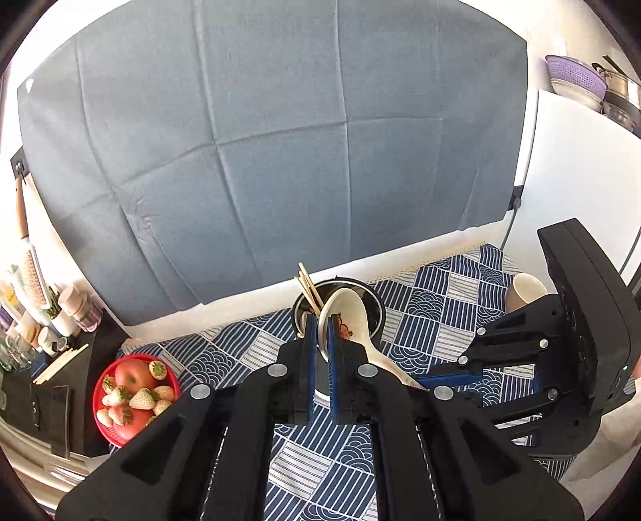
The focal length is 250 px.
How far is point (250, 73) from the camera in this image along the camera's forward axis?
0.266 m

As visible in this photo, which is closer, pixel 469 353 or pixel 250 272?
pixel 469 353

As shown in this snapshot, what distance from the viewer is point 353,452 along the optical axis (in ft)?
0.879

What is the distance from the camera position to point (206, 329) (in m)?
0.454

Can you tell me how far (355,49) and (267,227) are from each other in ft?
1.141

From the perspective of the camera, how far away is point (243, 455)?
4.4 cm

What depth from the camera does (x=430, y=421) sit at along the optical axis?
0.061m

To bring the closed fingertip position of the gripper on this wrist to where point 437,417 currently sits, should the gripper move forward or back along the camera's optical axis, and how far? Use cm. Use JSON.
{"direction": "back", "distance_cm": 7.3}

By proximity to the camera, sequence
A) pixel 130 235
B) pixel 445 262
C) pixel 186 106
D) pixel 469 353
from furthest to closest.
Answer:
1. pixel 445 262
2. pixel 130 235
3. pixel 186 106
4. pixel 469 353

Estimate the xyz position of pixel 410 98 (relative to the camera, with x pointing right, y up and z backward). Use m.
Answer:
(0.164, 0.292, -0.353)

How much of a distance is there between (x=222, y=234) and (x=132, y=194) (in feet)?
0.590

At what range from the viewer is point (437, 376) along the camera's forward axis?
14.4 centimetres

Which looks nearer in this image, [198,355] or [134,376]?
[134,376]

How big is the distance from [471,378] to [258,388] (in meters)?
0.145

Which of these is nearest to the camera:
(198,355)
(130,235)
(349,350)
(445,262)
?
(349,350)

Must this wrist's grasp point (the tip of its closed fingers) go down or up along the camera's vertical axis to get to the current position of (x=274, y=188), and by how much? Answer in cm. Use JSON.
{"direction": "up", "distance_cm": 15.3}

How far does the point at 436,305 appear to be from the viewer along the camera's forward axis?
17.92 inches

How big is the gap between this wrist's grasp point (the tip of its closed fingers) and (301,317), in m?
0.155

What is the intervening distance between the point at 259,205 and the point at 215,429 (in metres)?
0.376

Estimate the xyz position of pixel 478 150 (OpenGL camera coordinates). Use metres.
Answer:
(0.384, 0.268, -0.464)

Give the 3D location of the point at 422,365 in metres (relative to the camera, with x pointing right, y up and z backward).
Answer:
(0.171, -0.176, -0.362)

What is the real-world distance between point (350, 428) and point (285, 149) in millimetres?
431

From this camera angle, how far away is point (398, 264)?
57.8 centimetres

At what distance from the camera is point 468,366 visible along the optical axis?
138 millimetres

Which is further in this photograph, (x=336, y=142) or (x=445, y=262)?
(x=445, y=262)

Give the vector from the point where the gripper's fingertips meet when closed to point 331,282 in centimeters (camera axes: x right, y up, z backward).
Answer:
(1.6, 0.7, -17.8)

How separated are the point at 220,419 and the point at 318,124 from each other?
1.270 ft
